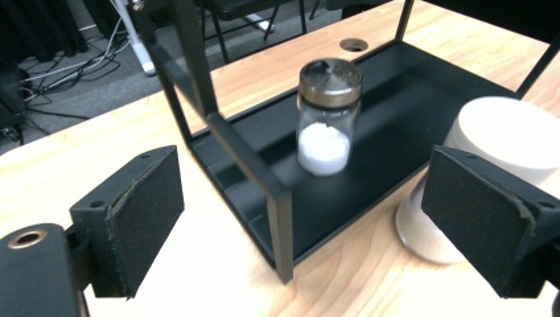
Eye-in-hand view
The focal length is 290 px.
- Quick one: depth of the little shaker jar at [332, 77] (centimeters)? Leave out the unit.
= 22.8
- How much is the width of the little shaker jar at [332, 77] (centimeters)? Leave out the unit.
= 4.8
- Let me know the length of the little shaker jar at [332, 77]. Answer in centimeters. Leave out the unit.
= 10.6
